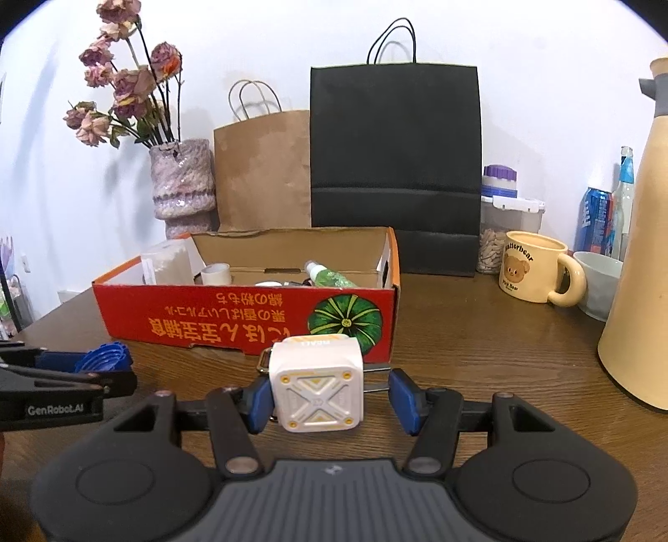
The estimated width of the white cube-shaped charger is 3.8 centimeters.
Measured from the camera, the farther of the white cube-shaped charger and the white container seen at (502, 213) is the white container.
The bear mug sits 33.3 centimeters from the camera.
